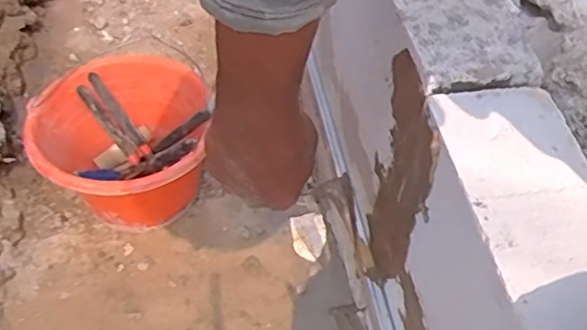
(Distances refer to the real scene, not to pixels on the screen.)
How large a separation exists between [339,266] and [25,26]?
62.3 cm

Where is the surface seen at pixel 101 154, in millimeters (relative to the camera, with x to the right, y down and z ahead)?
(-276, -15, 866)

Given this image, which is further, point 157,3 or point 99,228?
point 157,3

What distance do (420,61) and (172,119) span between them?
0.476m

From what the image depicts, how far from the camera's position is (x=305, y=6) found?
0.328 meters

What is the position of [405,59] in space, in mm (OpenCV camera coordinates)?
(94, -88, 505)

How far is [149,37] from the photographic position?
1.056m

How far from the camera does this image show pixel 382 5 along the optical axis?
1.766ft

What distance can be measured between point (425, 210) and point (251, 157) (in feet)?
0.496

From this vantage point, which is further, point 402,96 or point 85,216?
point 85,216

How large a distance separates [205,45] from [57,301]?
497mm

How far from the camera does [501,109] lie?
450mm

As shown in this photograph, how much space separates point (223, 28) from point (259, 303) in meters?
0.493

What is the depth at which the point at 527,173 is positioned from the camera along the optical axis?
41.5 centimetres

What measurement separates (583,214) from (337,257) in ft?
1.433

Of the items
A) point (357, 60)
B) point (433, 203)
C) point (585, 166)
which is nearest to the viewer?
point (585, 166)

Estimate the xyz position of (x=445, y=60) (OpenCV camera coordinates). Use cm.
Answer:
(12.0, -8.2, 47.5)

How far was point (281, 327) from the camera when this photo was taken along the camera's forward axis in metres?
0.750

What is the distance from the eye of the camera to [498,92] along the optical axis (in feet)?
1.509

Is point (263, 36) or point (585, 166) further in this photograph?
point (585, 166)

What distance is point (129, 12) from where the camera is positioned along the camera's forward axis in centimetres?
108.2

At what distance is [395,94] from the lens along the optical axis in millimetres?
529

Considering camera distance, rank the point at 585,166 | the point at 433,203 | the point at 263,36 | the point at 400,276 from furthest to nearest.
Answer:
the point at 400,276 → the point at 433,203 → the point at 585,166 → the point at 263,36
